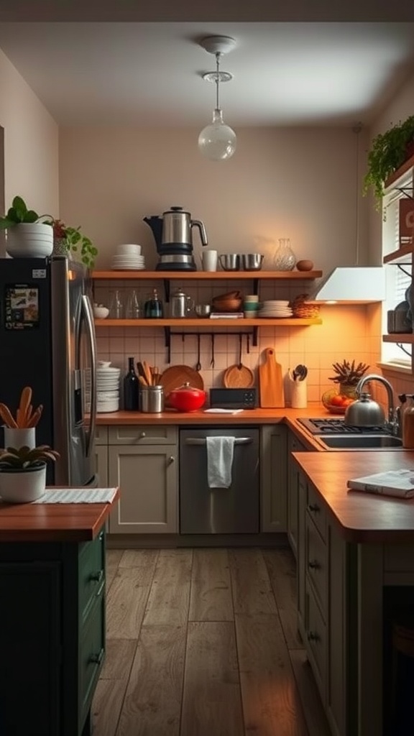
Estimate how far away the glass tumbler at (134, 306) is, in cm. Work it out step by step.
Opposite edges: (133, 289), (133, 319)
Actual span ≈ 20.5 cm
Span in the image = 319 − 289 = 30 px
Focal length ≈ 700 px
Distance from the camera = focal length × actual span ÷ span in the image = 700 × 20.5 ÷ 30 = 478.3 cm
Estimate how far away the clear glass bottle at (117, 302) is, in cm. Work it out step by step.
Opposite edges: (116, 290), (116, 319)
Actual span ≈ 20.0 cm
Span in the image = 319 − 290 = 29 px
Distance from the camera = focal length × actual span ÷ span in the image = 700 × 20.0 ÷ 29 = 482.8 cm
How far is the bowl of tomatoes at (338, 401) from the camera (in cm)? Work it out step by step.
Opposite edges: (321, 400), (353, 400)
Actual span ≈ 20.2 cm
Span in the image = 353 − 321 = 32 px
Distance from the camera = focal length × actual span ÷ span in the image = 700 × 20.2 ÷ 32 = 441.9 cm
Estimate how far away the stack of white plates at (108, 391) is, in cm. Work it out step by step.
Opposite edges: (108, 364), (108, 413)
Actual span ≈ 32.3 cm
Span in the image = 413 − 364 = 49 px
Distance from the camera = focal length × actual span ÷ span in the image = 700 × 32.3 ÷ 49 = 461.4 cm
